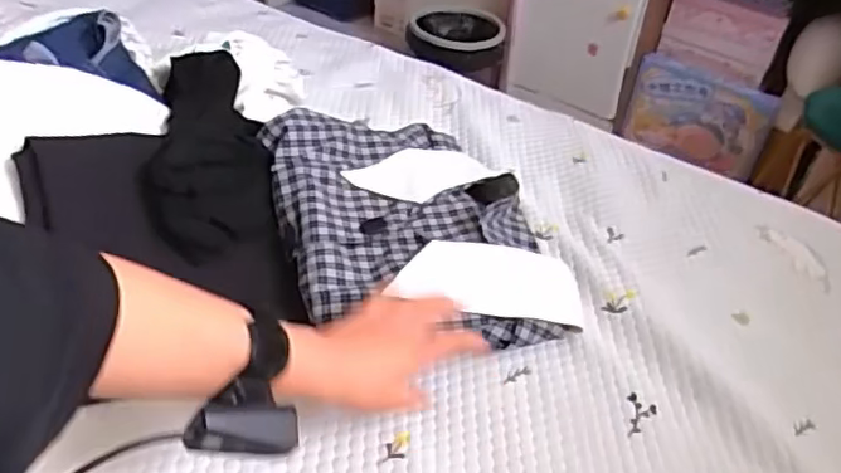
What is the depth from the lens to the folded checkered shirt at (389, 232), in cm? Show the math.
Edges: (263, 127), (578, 327)
Real span across the view ~ 40.8 cm
Span in the image = sqrt((578 - 263)**2 + (327 - 127)**2) = 373 px
Focal length ~ 710 px
Distance = focal length * real span / span in the image = 710 * 40.8 / 373 = 77.7 cm
